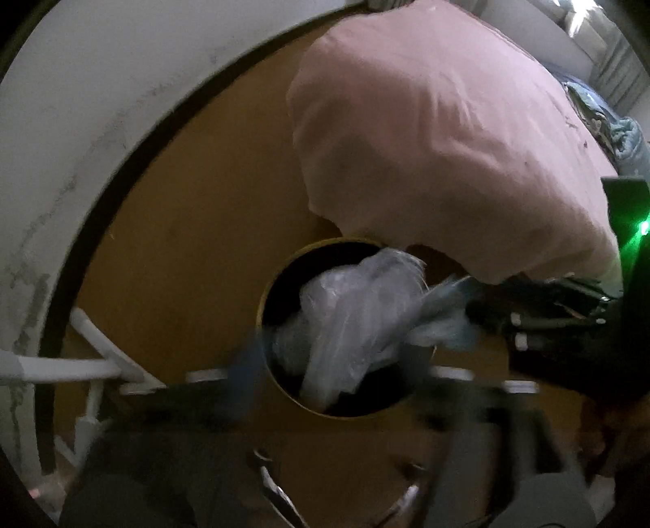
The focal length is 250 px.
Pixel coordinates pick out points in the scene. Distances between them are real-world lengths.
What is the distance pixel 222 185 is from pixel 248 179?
0.247 ft

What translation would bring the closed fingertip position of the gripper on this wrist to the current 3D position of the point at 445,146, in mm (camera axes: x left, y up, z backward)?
(-134, 166, -107)

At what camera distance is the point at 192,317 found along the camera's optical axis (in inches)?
19.61

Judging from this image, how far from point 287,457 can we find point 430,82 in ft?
2.417

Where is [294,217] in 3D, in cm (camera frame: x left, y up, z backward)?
(7.8, 11.2, -60.1)

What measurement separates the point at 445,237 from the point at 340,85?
250 millimetres

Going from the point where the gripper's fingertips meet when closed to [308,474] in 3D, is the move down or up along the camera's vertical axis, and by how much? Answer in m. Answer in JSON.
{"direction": "down", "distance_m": 0.458}

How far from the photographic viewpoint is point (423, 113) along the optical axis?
0.774ft

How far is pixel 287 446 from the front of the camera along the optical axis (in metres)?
0.444

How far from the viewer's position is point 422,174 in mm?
260

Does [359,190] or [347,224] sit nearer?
[359,190]

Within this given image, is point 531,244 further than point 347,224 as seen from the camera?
No

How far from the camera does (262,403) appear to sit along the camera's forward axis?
46.9 cm

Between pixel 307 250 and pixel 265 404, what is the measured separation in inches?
14.49

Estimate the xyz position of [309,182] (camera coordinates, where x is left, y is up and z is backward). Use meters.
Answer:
(0.028, 0.133, -0.396)

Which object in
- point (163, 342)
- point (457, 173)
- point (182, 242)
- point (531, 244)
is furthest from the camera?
point (182, 242)

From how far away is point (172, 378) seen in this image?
44.8 cm

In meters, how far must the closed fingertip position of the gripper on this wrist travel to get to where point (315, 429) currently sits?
0.473

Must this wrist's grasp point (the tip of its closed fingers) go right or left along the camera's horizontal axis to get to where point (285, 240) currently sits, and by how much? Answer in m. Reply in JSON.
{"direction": "left", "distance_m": 0.096}

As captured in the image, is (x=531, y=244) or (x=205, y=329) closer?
(x=531, y=244)

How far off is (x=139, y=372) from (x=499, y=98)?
0.921m

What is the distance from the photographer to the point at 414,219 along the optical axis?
32.2 centimetres

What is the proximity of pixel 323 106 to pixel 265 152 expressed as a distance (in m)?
0.440

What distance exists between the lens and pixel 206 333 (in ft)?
1.617

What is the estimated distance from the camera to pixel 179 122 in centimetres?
63.3

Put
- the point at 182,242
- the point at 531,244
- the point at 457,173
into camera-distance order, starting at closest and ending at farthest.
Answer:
1. the point at 457,173
2. the point at 531,244
3. the point at 182,242

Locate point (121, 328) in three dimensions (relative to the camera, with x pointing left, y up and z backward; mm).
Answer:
(516, -165, -454)
